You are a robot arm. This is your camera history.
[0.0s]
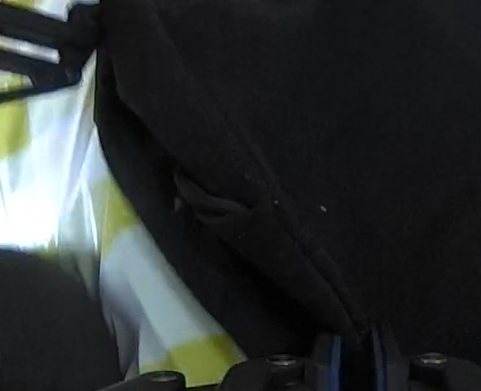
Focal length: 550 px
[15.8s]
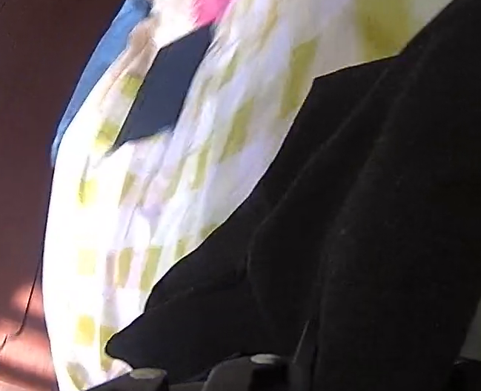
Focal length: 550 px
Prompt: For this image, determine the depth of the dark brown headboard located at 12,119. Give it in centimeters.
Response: 119.4

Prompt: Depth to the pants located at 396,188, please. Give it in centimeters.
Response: 10.2

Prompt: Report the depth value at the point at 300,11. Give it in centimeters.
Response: 39.9

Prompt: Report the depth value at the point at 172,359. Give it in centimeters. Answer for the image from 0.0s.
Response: 17.7

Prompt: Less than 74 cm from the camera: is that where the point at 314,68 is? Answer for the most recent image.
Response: yes

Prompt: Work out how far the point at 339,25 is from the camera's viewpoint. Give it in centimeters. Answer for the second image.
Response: 32.1

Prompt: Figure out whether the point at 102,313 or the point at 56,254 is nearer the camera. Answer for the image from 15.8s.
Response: point at 102,313

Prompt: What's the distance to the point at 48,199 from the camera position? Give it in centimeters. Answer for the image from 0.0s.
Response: 23.2

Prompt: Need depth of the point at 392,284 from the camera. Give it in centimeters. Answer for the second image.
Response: 9.4

